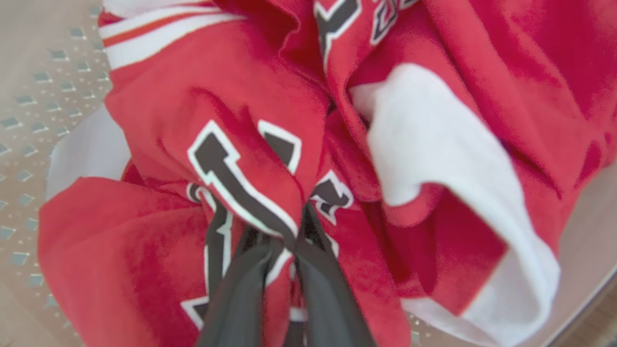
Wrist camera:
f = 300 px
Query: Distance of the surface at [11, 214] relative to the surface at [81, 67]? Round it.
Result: roughly 3 inches
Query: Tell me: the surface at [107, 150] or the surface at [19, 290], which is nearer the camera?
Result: the surface at [19, 290]
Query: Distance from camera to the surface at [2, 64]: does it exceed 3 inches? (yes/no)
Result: yes
